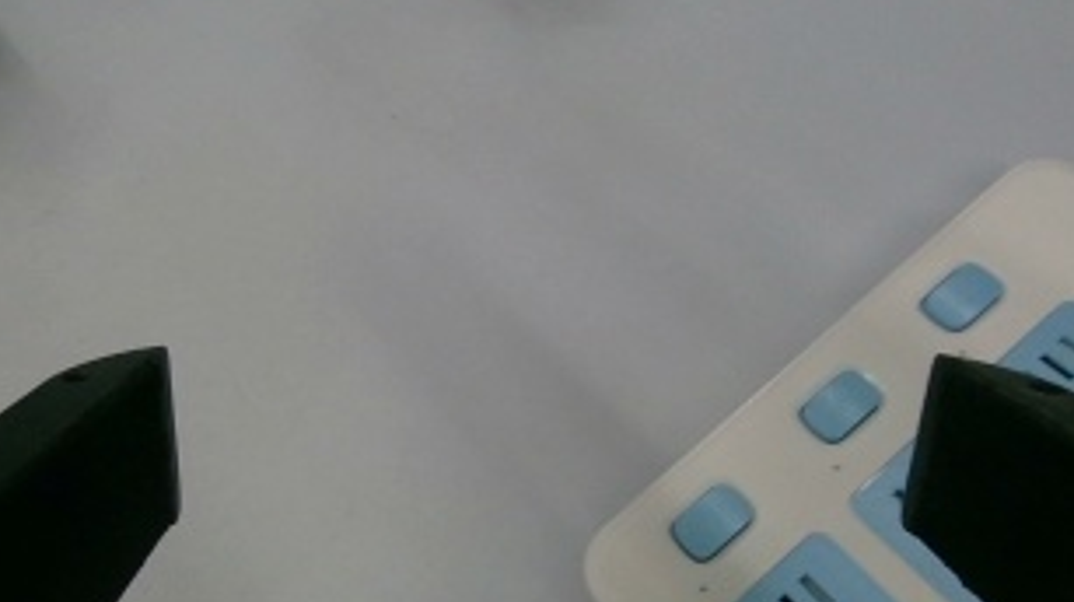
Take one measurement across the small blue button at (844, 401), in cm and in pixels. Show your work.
Actual size ≈ 1.8 cm
Edges: (813, 429), (869, 380)
Size in pixels = sqrt((869 - 813)^2 + (429 - 380)^2) = 74 px
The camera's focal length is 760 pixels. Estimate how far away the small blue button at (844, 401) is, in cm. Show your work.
Distance = focal length * actual size / size in pixels = 760 * 1.8 / 74 = 18.5 cm
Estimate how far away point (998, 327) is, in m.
0.179
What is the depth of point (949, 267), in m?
0.189
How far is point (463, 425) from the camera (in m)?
0.229
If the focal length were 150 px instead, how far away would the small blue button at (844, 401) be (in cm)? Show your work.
Distance = focal length * actual size / size in pixels = 150 * 1.8 / 74 = 3.6 cm
